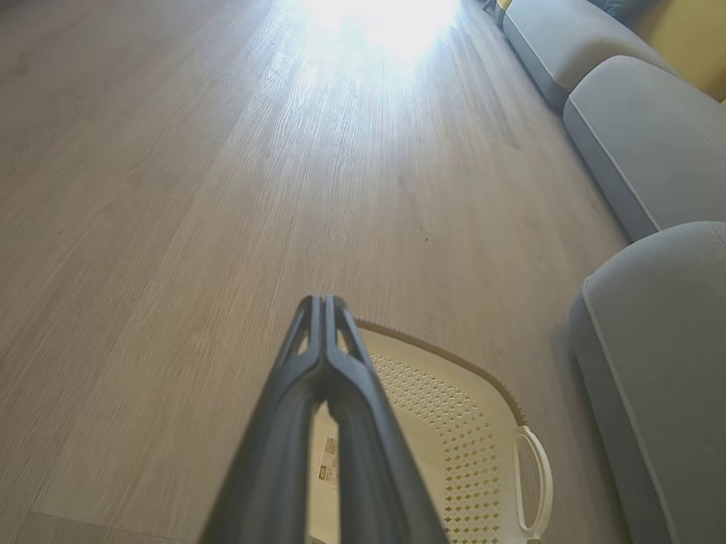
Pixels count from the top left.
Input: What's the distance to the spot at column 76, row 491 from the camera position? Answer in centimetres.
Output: 36.4cm.
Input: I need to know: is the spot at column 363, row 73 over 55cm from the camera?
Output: Yes.
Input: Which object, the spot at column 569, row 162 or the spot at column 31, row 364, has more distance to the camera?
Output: The spot at column 569, row 162.
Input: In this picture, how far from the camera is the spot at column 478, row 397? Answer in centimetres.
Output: 48.9cm.
